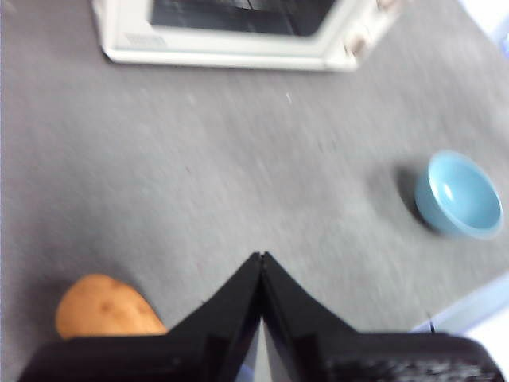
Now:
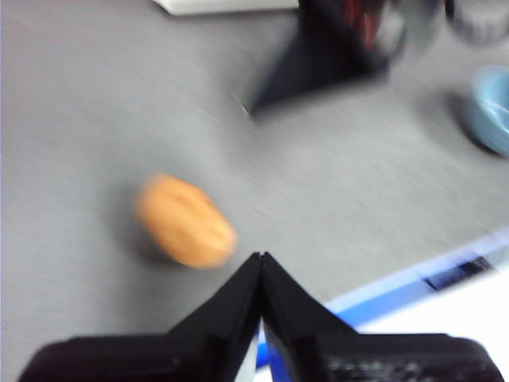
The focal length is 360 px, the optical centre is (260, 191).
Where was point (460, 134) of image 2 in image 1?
[404, 207]
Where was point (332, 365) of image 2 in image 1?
on the gripper
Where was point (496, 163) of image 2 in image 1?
[435, 239]
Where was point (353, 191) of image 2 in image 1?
[302, 272]
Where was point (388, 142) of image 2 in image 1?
[337, 216]
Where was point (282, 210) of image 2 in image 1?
hidden
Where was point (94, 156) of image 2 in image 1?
[5, 232]
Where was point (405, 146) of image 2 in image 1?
[353, 221]
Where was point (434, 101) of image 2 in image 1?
[380, 172]
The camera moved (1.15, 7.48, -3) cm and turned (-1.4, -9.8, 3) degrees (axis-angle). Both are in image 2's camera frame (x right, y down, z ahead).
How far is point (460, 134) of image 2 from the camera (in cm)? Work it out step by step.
Match in image 1: (404, 207)
Lens distortion: small
With the camera's turn undone = (404, 207) rotated by (1.4, 9.8, -3) degrees = (482, 189)
Parallax in y = 189 − 134 = 55 px
Pixels from centre = 189 − 191 = -2 px
Depth = (focal length × move down − pixels from centre × move ahead) ÷ parallax = (360 × 7.48 − (-2) × (-3)) ÷ 55 = (2692.8 − 6) ÷ 55 = 2686.8 ÷ 55 = 48.9 cm
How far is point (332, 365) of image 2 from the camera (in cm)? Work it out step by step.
Match in image 1: it moves with the camera, so can't triangulate
Depth ≈ 5.2 cm
